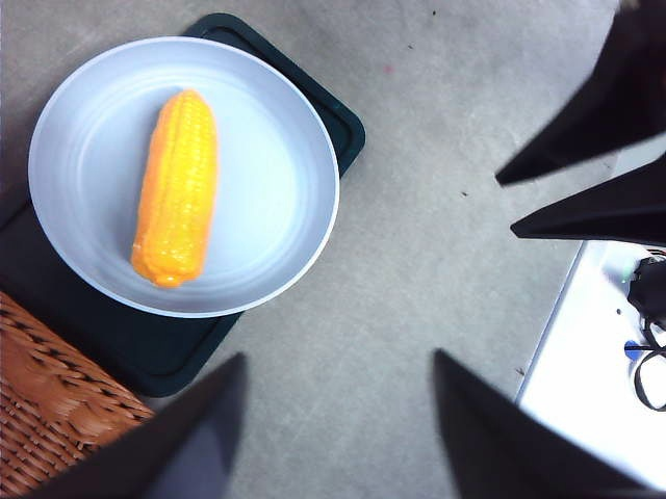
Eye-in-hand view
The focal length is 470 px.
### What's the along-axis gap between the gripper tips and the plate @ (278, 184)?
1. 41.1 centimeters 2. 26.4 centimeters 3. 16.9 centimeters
2

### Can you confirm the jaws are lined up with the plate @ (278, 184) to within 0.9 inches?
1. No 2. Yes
1

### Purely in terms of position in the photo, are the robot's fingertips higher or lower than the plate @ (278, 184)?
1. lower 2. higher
1

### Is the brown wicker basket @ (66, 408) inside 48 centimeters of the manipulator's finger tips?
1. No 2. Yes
2

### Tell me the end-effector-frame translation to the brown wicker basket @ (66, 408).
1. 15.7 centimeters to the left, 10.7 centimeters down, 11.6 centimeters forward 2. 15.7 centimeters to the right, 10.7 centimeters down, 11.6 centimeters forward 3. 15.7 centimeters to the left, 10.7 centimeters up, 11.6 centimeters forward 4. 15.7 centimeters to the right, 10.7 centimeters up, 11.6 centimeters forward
1

